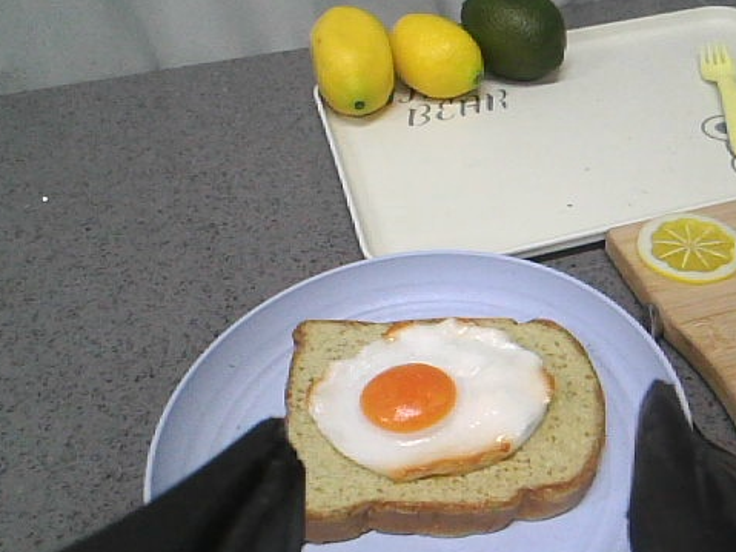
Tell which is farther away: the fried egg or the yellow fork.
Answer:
yellow fork
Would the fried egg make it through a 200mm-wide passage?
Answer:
yes
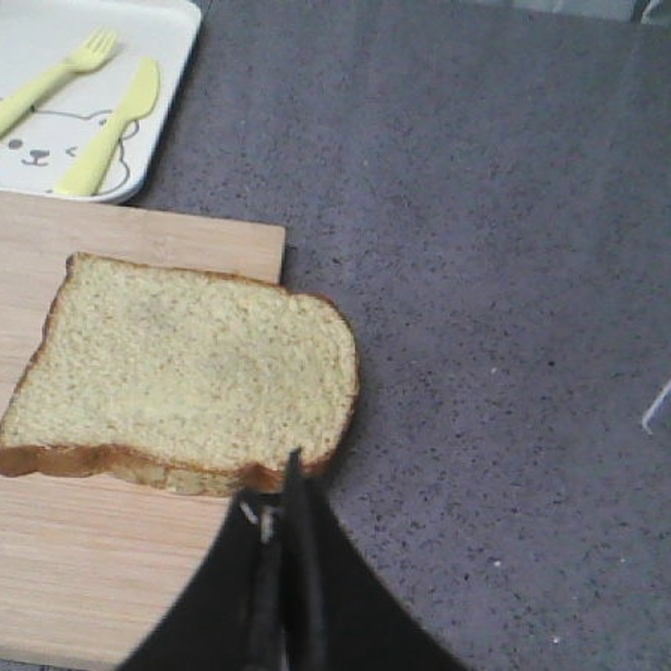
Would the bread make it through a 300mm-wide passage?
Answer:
yes
